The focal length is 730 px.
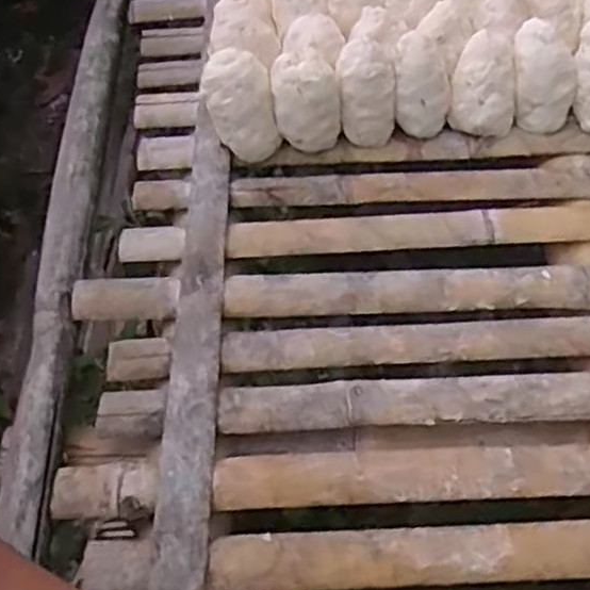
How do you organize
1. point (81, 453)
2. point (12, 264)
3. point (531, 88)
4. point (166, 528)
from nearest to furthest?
point (166, 528)
point (81, 453)
point (531, 88)
point (12, 264)

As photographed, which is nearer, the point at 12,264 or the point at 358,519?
the point at 358,519

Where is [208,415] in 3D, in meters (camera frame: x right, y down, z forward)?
(-0.079, 0.106, 0.685)

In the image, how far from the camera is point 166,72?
0.910m

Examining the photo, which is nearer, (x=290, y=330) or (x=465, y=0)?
(x=290, y=330)

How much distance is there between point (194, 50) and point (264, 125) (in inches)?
8.40

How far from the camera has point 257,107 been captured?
776 millimetres

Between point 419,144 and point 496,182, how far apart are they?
98mm

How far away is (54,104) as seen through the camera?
1811 millimetres

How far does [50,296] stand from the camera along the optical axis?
0.755 meters

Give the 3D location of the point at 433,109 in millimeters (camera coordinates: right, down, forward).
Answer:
(157, -211, 808)

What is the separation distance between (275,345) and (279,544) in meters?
0.177

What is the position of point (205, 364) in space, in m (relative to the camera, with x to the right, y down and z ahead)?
(-0.085, 0.062, 0.703)

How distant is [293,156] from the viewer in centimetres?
83.5

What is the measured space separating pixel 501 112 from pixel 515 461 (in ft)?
1.240

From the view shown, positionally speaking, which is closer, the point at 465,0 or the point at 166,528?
the point at 166,528

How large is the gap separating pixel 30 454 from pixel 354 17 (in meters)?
0.588

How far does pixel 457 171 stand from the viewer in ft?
2.720

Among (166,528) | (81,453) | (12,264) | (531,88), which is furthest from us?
(12,264)

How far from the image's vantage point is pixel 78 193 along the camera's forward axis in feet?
2.667

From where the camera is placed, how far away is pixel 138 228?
2.614ft

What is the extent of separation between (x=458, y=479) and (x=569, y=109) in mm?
433

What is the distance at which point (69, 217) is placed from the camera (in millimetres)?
793
